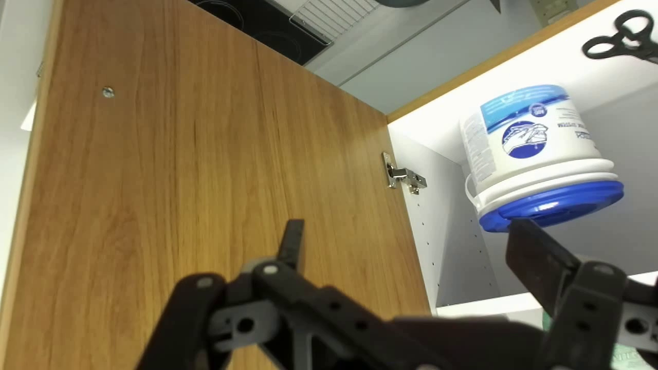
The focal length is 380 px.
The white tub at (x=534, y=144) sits 542 millimeters from the camera.
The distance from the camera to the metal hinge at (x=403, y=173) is 573 millimeters.
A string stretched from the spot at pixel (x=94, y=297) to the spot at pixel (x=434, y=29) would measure 1016 millimeters.
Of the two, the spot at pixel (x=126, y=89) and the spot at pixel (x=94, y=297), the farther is the spot at pixel (x=126, y=89).
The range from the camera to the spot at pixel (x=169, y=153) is 296 millimeters.
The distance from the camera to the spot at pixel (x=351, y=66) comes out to 1141 millimeters.
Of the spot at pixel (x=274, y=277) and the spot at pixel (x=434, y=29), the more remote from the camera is the spot at pixel (x=434, y=29).
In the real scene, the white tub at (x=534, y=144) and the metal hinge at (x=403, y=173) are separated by 189 millimeters, point to point.
